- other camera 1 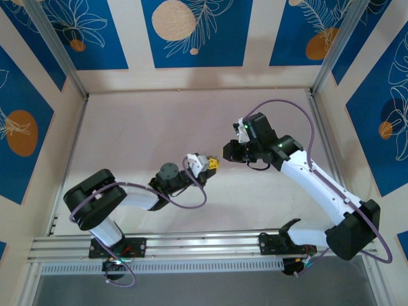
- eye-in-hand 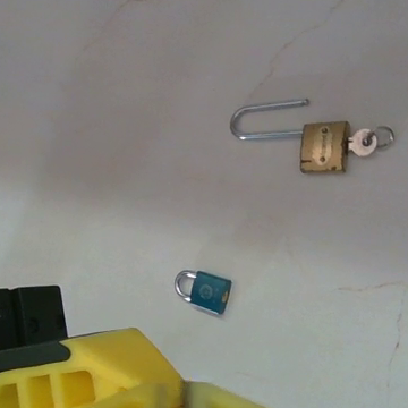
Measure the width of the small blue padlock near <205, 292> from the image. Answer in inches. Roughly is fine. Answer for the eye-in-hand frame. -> roughly 1 inch
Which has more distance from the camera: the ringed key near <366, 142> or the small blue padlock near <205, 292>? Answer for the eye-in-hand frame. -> the small blue padlock
